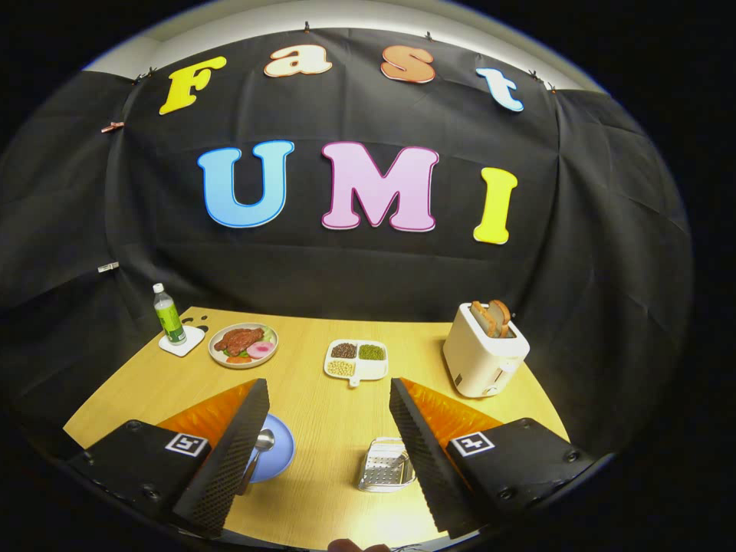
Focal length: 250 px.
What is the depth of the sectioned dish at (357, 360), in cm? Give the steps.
Physical size ≈ 16.1 cm
Edges: (323, 363), (388, 363)
Size in pixels = 388 − 323 = 65 px
Depth = focal length × physical size / size in pixels = 250 × 16.1 / 65 = 61.9 cm
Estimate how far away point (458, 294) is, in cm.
83.2
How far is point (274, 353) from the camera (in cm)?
65.0
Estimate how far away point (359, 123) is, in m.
0.604
